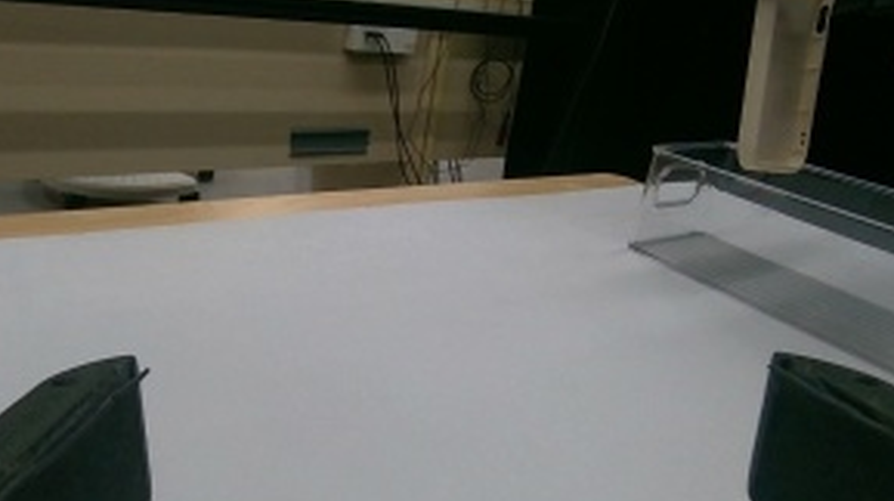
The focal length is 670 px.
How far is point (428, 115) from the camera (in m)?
1.726
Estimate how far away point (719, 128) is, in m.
1.359
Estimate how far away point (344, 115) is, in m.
1.614
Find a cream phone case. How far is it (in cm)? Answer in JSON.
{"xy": [796, 4], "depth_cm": 40.0}
